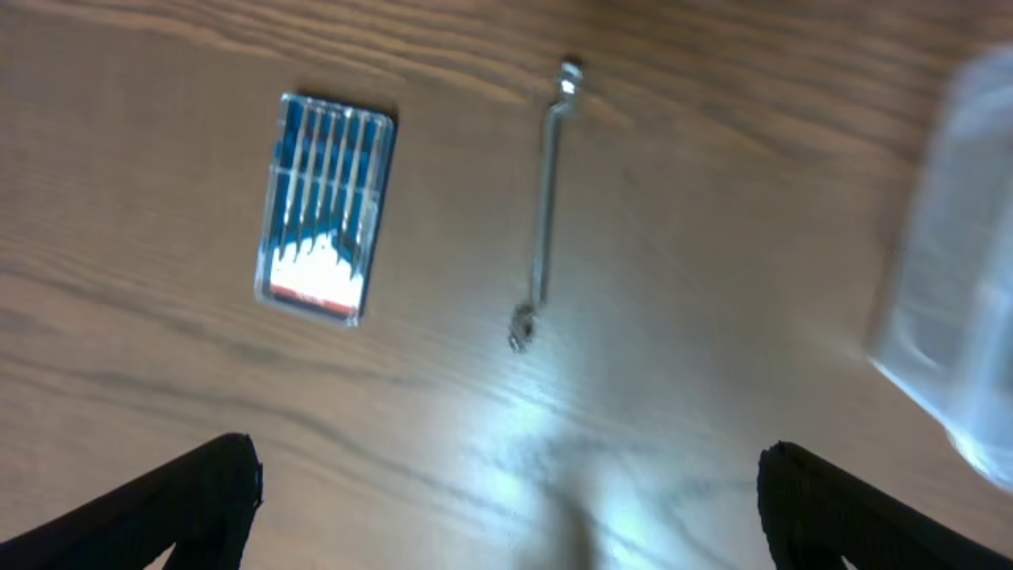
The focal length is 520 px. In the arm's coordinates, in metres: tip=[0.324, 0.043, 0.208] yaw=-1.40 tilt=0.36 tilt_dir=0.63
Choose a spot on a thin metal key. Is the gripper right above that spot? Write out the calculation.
Thin metal key: pixel (572, 73)
Going straight down, the gripper lands at: (569, 295)
Gap right in the picture ≈ -0.001 m
Gap up in the picture ≈ 0.127 m
Picture right, in the arm's axes = (cos(yaw), sin(yaw)) = (cos(-1.40), sin(-1.40)) = (0.170, -0.985)
Picture up, in the arm's axes = (-sin(yaw), cos(yaw)) = (0.985, 0.170)
Move = gap right · picture right + gap up · picture up = -0.001 · (0.170, -0.985) + 0.127 · (0.985, 0.170) = (0.125, 0.023) m
Goal = tip + move = (0.324, 0.043) + (0.125, 0.023) = (0.449, 0.066) m
Length of the move = √(0.125² + 0.023²) = 0.127 m
Lined up (within 0.02 m)? 0.127 ≥ 0.02, so no
